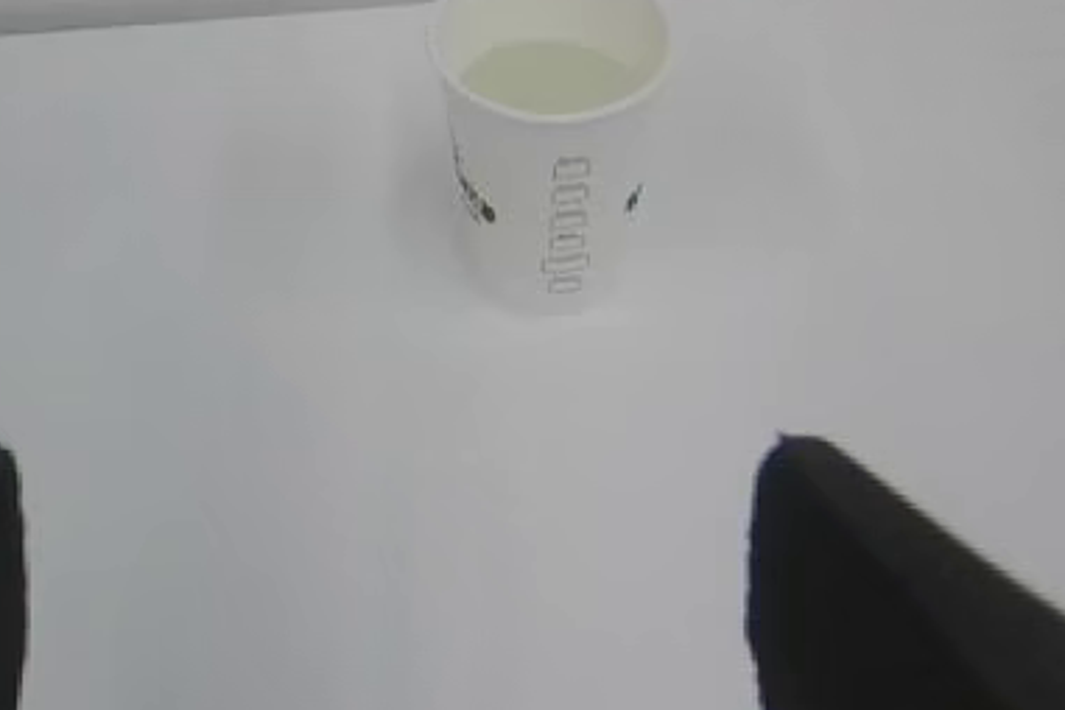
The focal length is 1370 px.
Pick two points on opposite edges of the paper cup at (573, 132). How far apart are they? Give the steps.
True size: about 6.2 cm
Edges: (451, 132), (644, 132)
Apparent size = 644 - 451 = 193 px
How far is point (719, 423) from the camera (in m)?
0.466
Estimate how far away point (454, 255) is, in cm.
53.6
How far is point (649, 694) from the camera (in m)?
0.400
